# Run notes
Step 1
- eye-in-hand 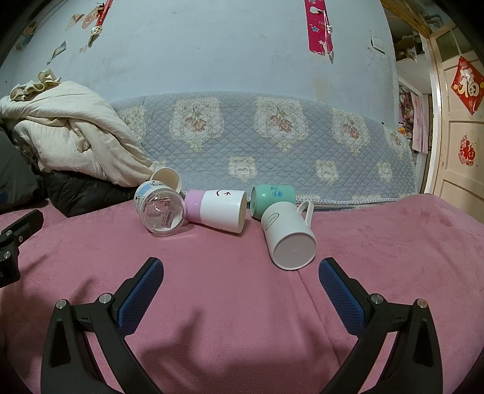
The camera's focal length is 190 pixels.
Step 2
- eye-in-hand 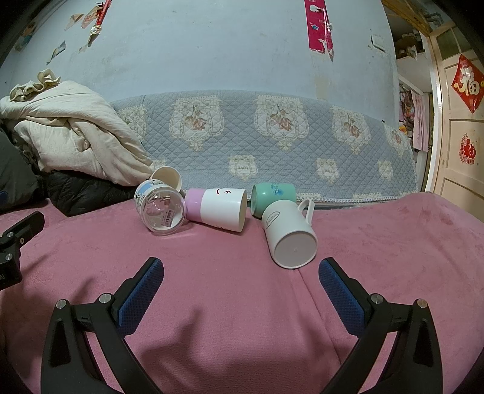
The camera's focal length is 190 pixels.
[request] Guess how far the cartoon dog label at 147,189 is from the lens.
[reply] about 0.282 metres
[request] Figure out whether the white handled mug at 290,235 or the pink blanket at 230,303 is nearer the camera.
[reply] the pink blanket
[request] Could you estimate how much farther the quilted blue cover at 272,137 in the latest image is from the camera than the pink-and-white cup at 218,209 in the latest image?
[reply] about 0.269 metres
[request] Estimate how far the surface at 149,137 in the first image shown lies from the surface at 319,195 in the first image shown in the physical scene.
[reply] about 0.609 metres
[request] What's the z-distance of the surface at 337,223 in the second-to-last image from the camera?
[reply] about 0.402 metres
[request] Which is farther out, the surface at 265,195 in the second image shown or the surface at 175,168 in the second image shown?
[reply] the surface at 175,168 in the second image shown
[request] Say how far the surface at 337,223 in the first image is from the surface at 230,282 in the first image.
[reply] about 0.310 metres
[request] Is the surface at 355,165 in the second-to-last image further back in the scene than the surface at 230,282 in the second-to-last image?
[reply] yes
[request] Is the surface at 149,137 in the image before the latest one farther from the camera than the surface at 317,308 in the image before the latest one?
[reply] yes
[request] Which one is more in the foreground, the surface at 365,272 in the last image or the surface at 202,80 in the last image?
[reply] the surface at 365,272 in the last image
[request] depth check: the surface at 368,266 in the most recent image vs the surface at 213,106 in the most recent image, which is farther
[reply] the surface at 213,106 in the most recent image
